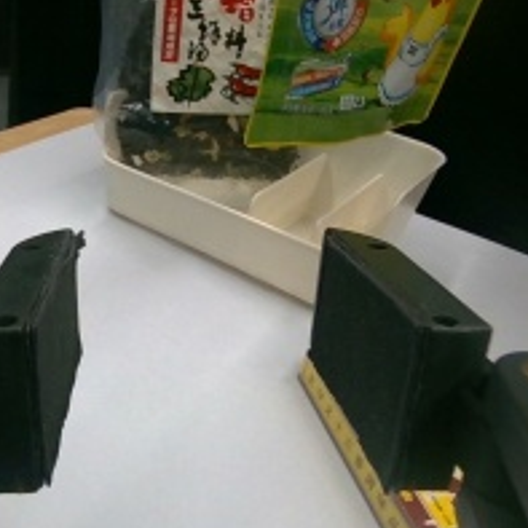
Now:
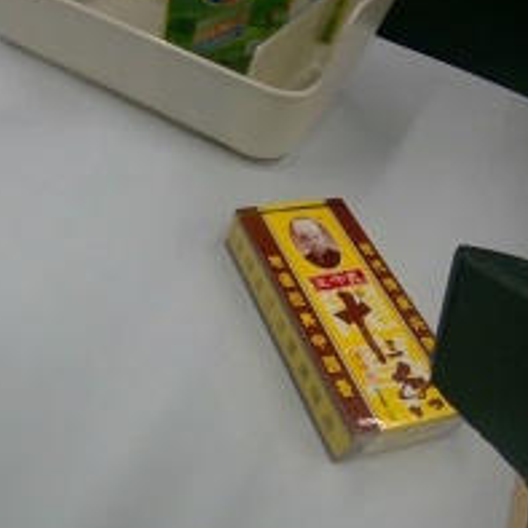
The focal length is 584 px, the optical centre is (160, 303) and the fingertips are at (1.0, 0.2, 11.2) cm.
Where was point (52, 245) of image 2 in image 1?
[158, 372]
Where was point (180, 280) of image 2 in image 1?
[263, 405]
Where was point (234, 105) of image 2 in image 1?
[292, 260]
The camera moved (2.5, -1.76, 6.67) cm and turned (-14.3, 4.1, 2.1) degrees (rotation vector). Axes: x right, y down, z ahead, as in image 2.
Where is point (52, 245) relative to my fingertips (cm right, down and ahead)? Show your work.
In image 1: (158, 372)
Lens distortion: small
Corrected for the turn = (158, 372) rotated by (14.3, -4.1, -2.1) degrees = (116, 226)
Disparity in x = 116 - 52 = 64 px
Pixels from centre = 116 - 160 = -44 px
Depth = (focal length * move right - pixels from centre * move ahead) / disparity = (584 * 2.5 - (-44) * 6.67) / 64 = (1460 - (-293.48)) / 64 = 1753.48 / 64 = 27.4 cm
Right of the camera = (x - centre x) * depth / focal length = (52 - 160) * 27.4 / 584 = -5.1 cm
Down from the camera = (y - centre y) * depth / focal length = (245 - 303) * 27.4 / 584 = -2.7 cm
From the fingertips = (right, down, depth) - fingertips = (-5.1, -2.7, 27.4) - (1.0, 0.2, 11.2) = (-6.1, -2.9, 16.2) cm
Would the fingertips close on that exact spot? no
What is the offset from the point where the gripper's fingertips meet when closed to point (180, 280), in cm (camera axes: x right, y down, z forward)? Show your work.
In image 1: (263, 405)
Lens distortion: small
Corrected for the turn = (263, 405) rotated by (14.3, -4.1, -2.1) degrees = (220, 255)
Disparity in x = 220 - 180 = 40 px
Pixels from centre = 220 - 160 = 60 px
Depth = (focal length * move right - pixels from centre * move ahead) / disparity = (584 * 2.5 - 60 * 6.67) / 40 = (1460 - 400.2) / 40 = 1059.8 / 40 = 26.5 cm
Right of the camera = (x - centre x) * depth / focal length = (180 - 160) * 26.5 / 584 = 0.9 cm
Down from the camera = (y - centre y) * depth / focal length = (280 - 303) * 26.5 / 584 = -1.0 cm
From the fingertips = (right, down, depth) - fingertips = (0.9, -1.0, 26.5) - (1.0, 0.2, 11.2) = (-0.1, -1.2, 15.3) cm
Would the fingertips close on that exact spot? no
